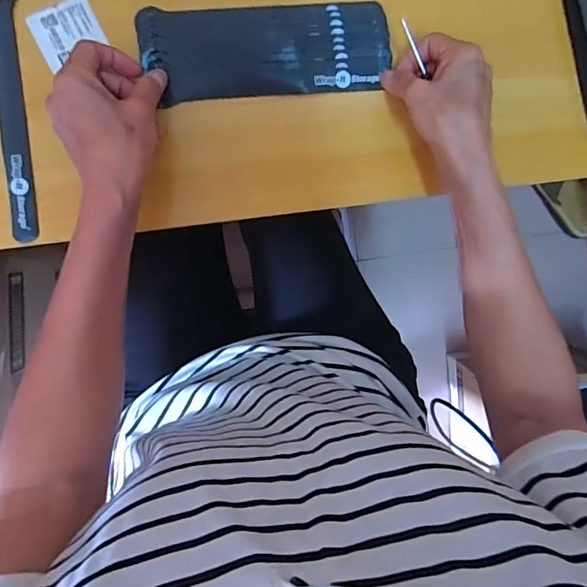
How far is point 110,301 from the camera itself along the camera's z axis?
1.061 ft

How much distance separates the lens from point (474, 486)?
23.6 centimetres

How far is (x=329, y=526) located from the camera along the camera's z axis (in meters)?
0.22

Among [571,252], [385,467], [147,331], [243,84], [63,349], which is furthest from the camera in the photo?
[571,252]

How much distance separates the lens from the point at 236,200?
0.42 m

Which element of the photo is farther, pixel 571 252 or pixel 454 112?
pixel 571 252

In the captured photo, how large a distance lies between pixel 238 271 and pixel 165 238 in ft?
0.33

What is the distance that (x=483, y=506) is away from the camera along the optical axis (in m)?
0.22

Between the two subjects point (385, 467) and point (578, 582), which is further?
point (385, 467)

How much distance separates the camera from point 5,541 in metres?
0.27

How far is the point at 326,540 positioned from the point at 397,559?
3.1 centimetres

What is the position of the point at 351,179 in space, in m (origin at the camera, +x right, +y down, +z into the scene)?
(0.053, -0.104, 0.411)

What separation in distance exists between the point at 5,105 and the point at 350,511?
0.38 metres

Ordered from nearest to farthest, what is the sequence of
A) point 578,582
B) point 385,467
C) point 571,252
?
point 578,582 < point 385,467 < point 571,252

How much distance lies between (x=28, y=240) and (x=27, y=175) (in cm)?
5.1

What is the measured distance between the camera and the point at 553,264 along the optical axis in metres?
0.93

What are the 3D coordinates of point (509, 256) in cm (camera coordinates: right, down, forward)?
(15.4, -2.7, 32.1)

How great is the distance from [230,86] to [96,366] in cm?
25.5

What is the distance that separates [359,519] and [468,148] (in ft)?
0.80

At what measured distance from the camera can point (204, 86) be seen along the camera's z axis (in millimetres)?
395

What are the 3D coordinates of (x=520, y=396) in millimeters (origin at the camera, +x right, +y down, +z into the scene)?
(166, 74, 335)

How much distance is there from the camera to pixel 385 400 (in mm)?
401

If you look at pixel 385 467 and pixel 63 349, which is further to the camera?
pixel 63 349
